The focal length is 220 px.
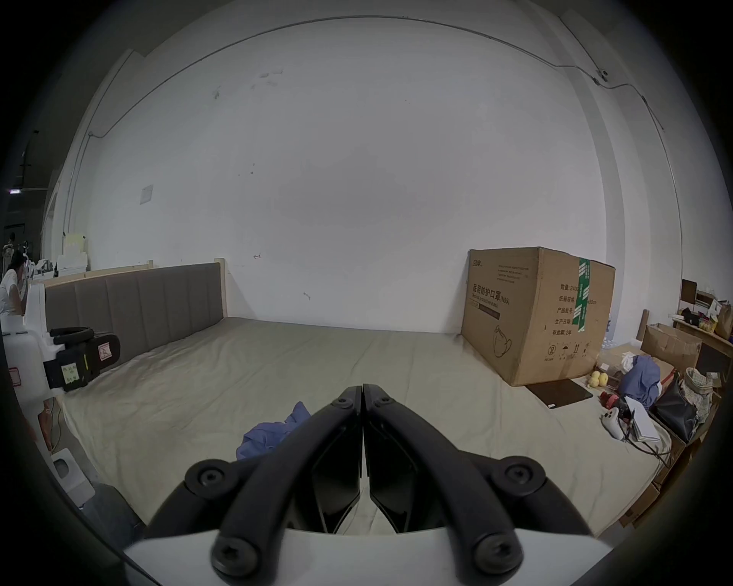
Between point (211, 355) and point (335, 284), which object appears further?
point (335, 284)

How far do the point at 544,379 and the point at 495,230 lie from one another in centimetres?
87.1

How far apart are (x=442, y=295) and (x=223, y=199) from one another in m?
1.536

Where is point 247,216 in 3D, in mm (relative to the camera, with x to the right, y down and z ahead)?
(-750, -484, 1179)

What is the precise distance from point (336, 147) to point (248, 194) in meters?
0.617

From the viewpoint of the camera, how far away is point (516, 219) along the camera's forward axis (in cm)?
109.1

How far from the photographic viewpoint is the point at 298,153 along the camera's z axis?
1.100 metres

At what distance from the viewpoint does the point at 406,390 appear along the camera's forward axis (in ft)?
2.096

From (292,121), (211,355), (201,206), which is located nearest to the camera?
(211,355)

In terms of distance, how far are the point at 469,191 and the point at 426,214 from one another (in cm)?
31.1

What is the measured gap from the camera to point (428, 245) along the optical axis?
3.808ft

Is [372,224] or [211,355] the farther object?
[372,224]

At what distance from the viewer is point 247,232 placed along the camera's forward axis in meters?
1.196

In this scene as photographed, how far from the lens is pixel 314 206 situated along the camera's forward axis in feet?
3.788

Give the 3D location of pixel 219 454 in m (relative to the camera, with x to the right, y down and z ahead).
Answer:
(-0.313, 0.342, 0.305)

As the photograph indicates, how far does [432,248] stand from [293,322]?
93.3 cm

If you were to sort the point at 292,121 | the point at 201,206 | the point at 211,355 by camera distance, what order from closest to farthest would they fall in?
the point at 211,355 < the point at 292,121 < the point at 201,206

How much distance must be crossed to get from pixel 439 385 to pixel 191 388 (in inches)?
31.92

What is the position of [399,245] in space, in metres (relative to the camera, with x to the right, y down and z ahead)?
(0.184, -0.265, 1.169)

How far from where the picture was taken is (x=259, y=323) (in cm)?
118.0

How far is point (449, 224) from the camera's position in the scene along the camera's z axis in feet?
3.715

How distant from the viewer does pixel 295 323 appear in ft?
4.016

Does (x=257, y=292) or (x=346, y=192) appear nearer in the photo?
(x=346, y=192)
